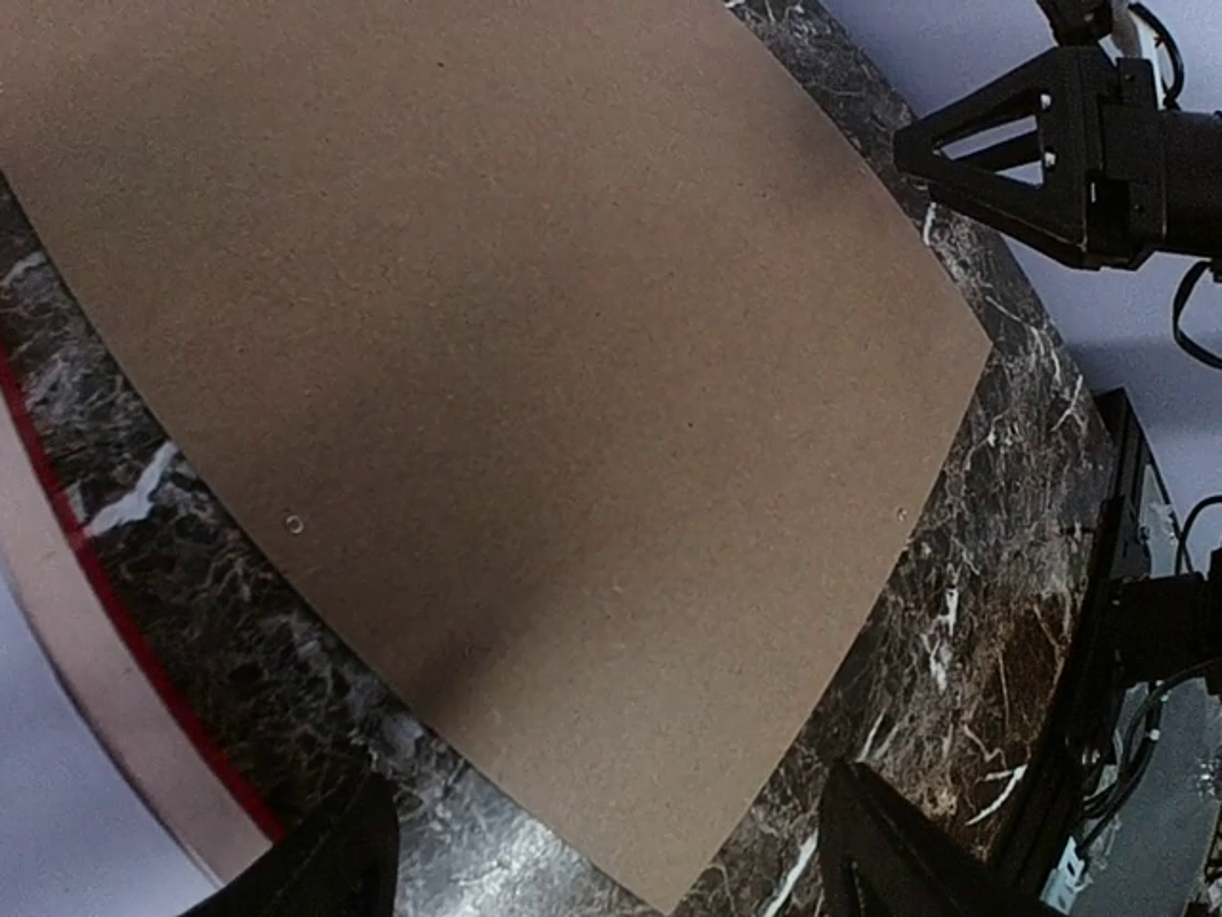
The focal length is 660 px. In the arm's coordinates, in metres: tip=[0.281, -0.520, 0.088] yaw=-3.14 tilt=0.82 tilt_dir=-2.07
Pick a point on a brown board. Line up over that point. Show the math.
Brown board: at (524, 310)
Going straight down, the gripper lands at: (484, 749)
Offset right in the image ~ 0.007 m
Offset up in the image ~ 0.118 m
Image right, in the arm's axes = (cos(yaw), sin(yaw)) = (cos(-3.14), sin(-3.14)) = (-1.000, -0.002)
Image up, in the arm's axes = (-sin(yaw), cos(yaw)) = (0.002, -1.000)
Move = offset right * image right + offset up * image up = 0.007 * (-1.000, -0.002) + 0.118 * (0.002, -1.000) = (-0.007, -0.118) m
Target = tip + move = (0.281, -0.520) + (-0.007, -0.118) = (0.274, -0.638) m
Distance to move = sqrt((-0.007)**2 + (-0.118)**2) = 0.118 m
Lined up already (within 0.02 m)? 0.118 >= 0.02, so no
